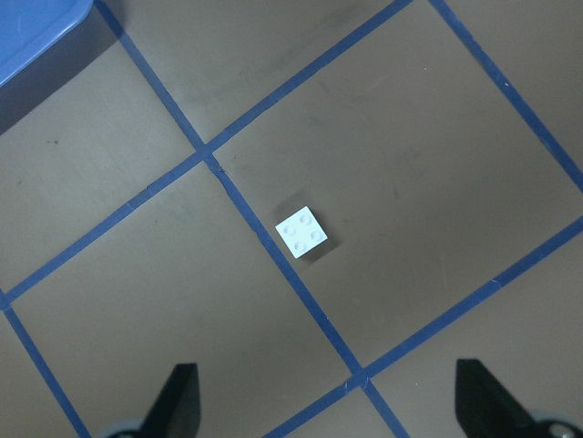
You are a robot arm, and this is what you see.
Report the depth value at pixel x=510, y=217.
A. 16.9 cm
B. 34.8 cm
B
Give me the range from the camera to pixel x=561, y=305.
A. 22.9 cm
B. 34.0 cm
B
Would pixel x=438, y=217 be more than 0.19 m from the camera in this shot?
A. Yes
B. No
A
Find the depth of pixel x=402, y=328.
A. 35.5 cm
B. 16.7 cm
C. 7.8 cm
A
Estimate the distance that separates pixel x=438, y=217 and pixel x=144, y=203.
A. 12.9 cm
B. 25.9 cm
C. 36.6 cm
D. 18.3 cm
B
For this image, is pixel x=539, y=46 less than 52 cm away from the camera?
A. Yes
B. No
A
